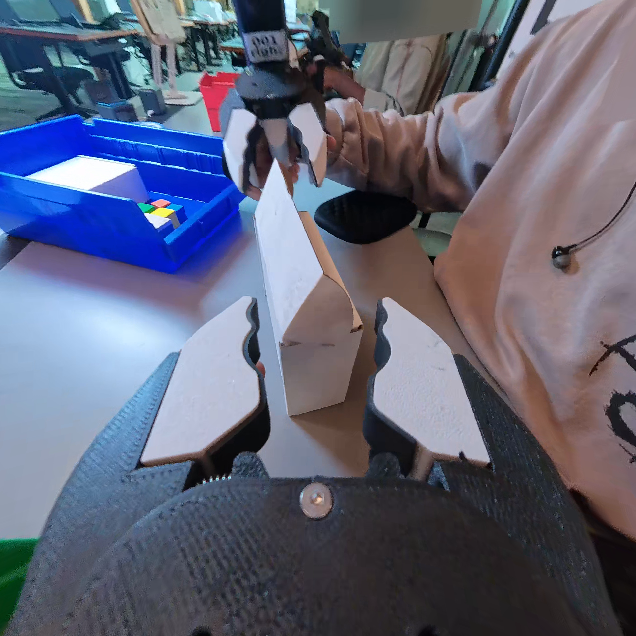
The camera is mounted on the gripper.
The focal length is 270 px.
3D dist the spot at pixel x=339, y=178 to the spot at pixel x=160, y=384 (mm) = 425
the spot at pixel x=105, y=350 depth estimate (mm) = 263
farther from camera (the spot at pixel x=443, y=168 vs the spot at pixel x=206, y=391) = spot at pixel x=443, y=168
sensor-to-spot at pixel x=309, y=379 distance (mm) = 187
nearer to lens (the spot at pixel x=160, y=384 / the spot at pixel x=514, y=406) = spot at pixel x=160, y=384
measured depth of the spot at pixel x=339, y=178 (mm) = 421
